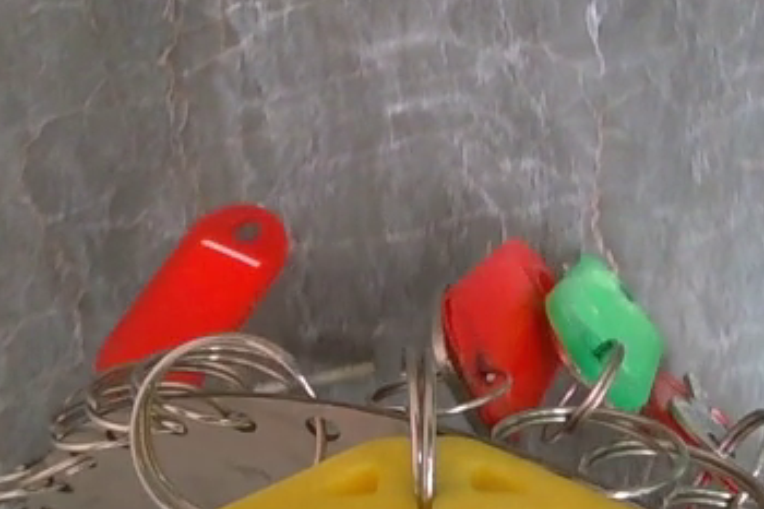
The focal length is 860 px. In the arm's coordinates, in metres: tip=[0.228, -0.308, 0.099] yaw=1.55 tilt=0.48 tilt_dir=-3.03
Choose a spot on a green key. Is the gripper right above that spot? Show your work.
Green key: pixel (594, 315)
Where the gripper would land: (458, 341)
Error right in the picture: about 0.025 m
Error up in the picture: about 0.011 m
Picture right, in the arm's axes = (cos(yaw), sin(yaw)) = (cos(1.55), sin(1.55)) = (0.021, 1.000)
Picture up, in the arm's axes = (-sin(yaw), cos(yaw)) = (-1.000, 0.021)
Move = error right * picture right + error up * picture up = 0.025 * (0.021, 1.000) + 0.011 * (-1.000, 0.021) = (-0.010, 0.025) m
Target = tip + move = (0.228, -0.308) + (-0.010, 0.025) = (0.218, -0.283) m
Distance to move = sqrt((-0.010)^2 + 0.025^2) = 0.027 m
Lined up (within 0.02 m)? 0.027 >= 0.02, so no
